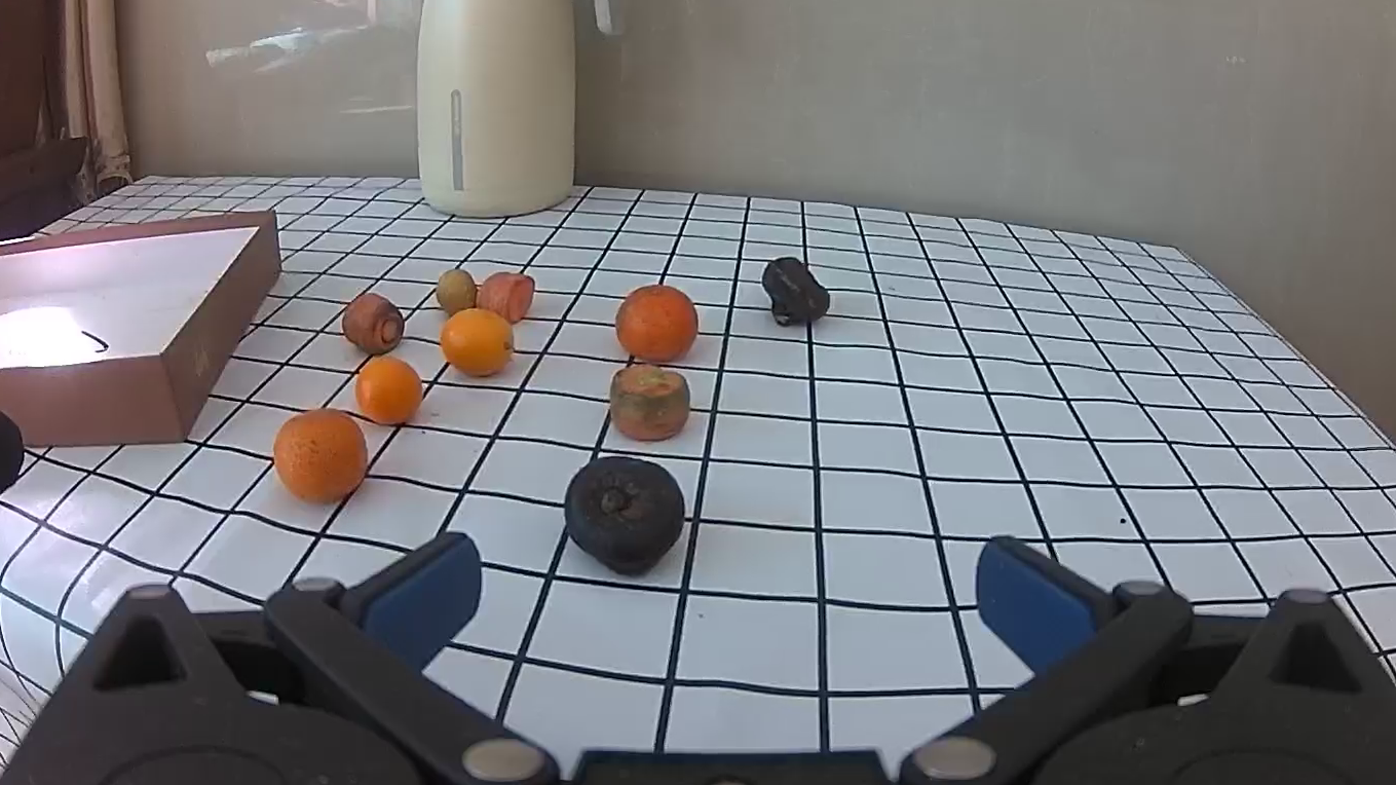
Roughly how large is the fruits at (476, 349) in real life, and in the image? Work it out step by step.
Actual size: about 3.4 cm
Edges: (476, 308), (476, 378)
Size in the image = 378 - 308 = 70 px
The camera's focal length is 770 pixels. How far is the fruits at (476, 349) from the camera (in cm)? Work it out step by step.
Distance from the camera = focal length * actual size / size in the image = 770 * 3.4 / 70 = 37.4 cm
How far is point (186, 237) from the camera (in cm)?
43.0
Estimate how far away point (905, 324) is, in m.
0.462
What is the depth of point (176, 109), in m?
0.683
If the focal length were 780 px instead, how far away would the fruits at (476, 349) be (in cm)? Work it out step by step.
Distance from the camera = focal length * actual size / size in the image = 780 * 3.4 / 70 = 37.9 cm
